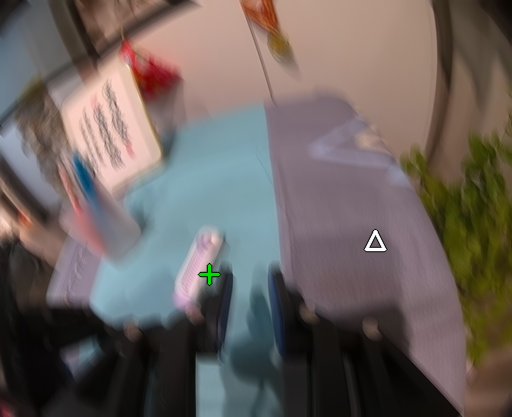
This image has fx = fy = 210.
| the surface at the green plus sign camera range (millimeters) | 174 |
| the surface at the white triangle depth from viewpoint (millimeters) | 157 |
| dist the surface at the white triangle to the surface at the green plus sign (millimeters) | 147 |
